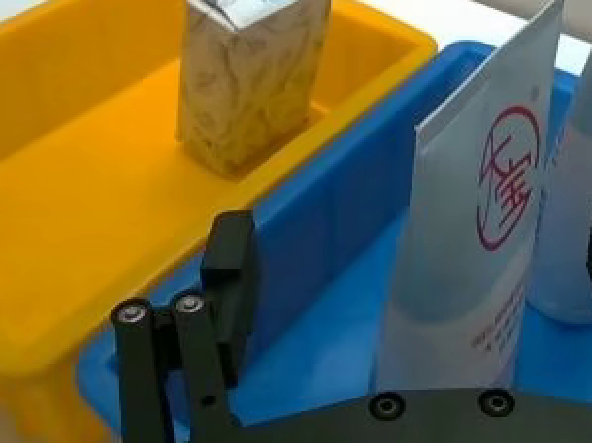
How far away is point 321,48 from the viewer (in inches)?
13.94

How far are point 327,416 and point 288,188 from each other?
161 millimetres

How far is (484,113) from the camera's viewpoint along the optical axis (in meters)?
0.161

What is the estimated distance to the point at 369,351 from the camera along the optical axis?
31.1 centimetres

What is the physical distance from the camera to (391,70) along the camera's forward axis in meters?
0.328

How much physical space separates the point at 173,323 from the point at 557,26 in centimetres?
11.0

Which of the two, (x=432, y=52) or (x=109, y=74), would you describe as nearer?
(x=432, y=52)

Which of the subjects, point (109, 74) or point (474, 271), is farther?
point (109, 74)

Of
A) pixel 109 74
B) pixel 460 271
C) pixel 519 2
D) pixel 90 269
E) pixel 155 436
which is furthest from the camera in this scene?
pixel 519 2

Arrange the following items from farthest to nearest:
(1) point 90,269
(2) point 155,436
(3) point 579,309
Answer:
1. (1) point 90,269
2. (3) point 579,309
3. (2) point 155,436

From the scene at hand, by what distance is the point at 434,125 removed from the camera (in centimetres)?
14.7

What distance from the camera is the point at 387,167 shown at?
32.4 cm

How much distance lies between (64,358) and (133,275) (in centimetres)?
3.1

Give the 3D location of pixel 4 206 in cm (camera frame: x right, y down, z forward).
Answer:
(-12.8, -0.8, 36.7)

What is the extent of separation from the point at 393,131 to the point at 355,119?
2.1 cm

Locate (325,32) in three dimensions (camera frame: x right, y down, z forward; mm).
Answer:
(14, -85, 346)

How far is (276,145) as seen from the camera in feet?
1.263

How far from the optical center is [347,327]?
1.036 feet

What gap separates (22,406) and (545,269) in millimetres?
186

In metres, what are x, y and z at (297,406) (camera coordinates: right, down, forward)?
(0.002, 0.067, 0.295)

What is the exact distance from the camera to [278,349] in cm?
30.9

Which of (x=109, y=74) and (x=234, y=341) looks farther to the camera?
(x=109, y=74)

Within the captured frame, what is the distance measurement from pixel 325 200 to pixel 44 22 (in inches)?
6.43
